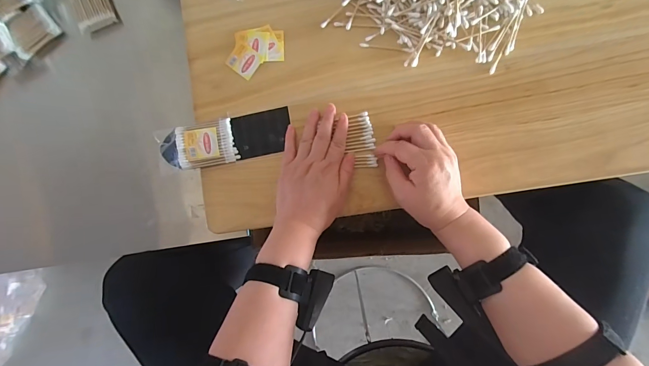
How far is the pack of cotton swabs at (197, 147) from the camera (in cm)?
44.9
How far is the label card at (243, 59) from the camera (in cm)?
45.8
